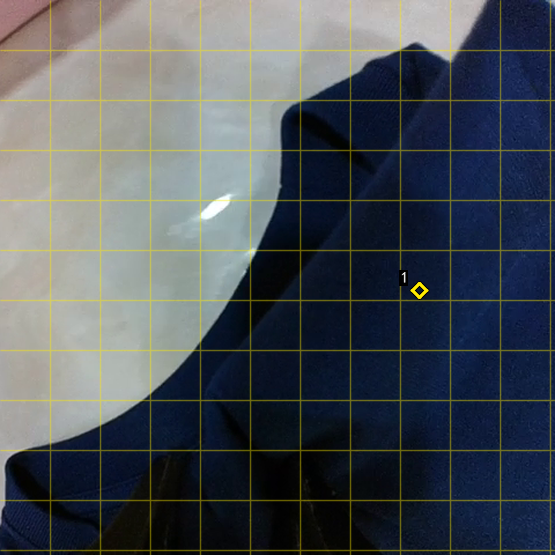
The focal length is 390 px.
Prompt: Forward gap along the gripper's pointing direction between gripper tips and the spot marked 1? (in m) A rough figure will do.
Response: 0.01

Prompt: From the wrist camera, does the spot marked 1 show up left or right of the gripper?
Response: right

